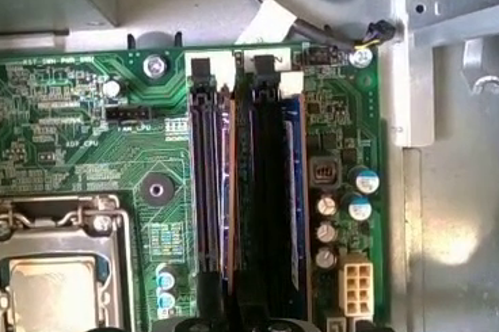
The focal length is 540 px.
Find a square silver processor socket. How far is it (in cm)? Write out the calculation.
Location: (54, 294)
Edge pixels: (11, 305), (96, 299)
Size in the image = sqrt((96 - 11)^2 + (305 - 299)^2) = 85 px
Actual size ≈ 3.0 cm
Distance from the camera = focal length * actual size / size in the image = 540 * 3.0 / 85 = 19.1 cm
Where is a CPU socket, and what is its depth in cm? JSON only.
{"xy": [57, 250], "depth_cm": 18.7}
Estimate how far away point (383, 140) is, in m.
0.20
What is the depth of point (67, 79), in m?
0.19
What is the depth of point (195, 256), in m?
0.19
